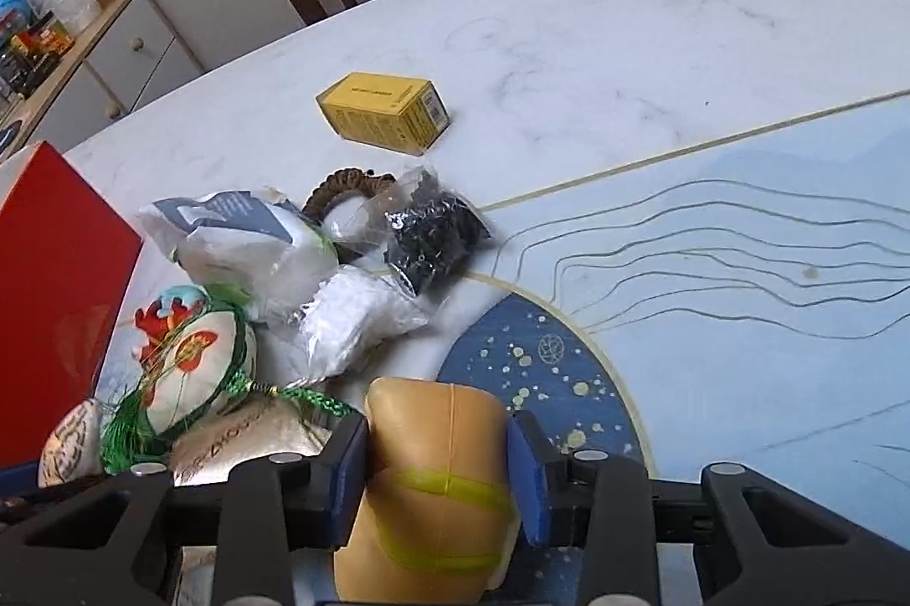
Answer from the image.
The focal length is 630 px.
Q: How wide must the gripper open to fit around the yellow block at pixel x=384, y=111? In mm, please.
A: 42 millimeters
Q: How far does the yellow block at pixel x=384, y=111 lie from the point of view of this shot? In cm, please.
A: 32.8 centimeters
